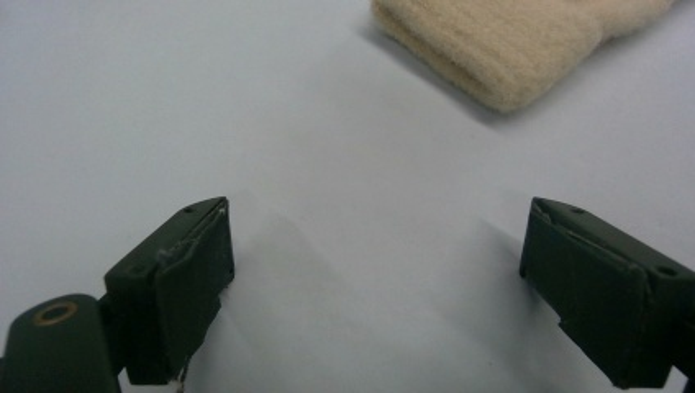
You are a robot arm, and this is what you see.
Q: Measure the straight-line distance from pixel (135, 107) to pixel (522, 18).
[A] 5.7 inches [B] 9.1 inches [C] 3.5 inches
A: A
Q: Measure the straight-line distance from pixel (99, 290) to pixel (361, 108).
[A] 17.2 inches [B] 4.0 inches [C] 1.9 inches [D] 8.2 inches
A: B
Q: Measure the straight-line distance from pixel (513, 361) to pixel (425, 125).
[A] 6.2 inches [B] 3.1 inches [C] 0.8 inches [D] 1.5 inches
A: B
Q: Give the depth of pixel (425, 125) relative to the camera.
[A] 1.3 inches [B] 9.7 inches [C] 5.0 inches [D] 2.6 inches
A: C
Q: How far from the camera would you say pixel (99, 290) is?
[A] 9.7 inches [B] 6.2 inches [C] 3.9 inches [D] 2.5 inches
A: C
